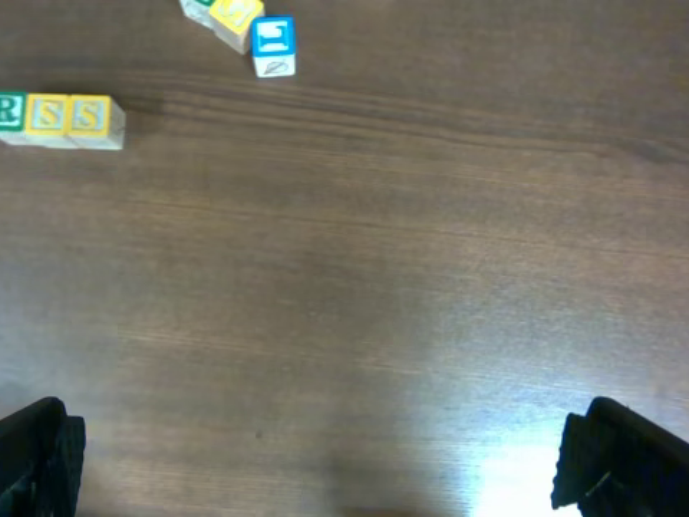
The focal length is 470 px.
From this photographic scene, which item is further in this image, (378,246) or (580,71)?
(580,71)

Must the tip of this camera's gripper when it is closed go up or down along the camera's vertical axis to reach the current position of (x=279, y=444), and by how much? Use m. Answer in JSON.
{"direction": "down", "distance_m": 0.104}

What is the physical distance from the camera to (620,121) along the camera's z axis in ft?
1.282

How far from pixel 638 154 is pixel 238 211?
0.317 meters

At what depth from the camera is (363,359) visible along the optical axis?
0.355m

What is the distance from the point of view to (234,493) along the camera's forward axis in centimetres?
33.6

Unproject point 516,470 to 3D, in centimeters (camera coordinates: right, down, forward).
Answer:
(12.6, 15.7, 35.8)

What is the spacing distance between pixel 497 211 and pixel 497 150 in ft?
0.161

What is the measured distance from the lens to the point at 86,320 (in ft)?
1.102

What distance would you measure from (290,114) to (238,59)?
62 millimetres

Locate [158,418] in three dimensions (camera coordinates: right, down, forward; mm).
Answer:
(-139, 120, 335)

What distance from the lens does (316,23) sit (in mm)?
374

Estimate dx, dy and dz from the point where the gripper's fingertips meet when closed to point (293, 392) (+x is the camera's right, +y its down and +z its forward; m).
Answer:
(-0.029, 0.066, 0.253)

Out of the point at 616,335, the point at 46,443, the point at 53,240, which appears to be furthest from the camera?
the point at 616,335

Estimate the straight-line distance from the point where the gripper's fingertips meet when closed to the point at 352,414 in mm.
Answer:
269

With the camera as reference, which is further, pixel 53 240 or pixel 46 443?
pixel 53 240

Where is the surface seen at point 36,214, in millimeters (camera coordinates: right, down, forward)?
(-240, -34, 338)

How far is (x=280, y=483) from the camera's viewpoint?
0.340 meters

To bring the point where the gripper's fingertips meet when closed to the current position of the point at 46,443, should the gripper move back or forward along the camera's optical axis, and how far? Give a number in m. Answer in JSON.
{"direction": "back", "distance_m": 0.018}

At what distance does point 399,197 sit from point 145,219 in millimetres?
198

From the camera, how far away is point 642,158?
1.278 ft

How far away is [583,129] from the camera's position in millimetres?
387

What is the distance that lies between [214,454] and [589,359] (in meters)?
0.291

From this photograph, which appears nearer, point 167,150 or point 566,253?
point 167,150

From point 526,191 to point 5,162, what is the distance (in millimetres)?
410

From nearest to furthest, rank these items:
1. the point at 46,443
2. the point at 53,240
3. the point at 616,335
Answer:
the point at 46,443
the point at 53,240
the point at 616,335

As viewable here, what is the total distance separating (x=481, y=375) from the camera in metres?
0.362
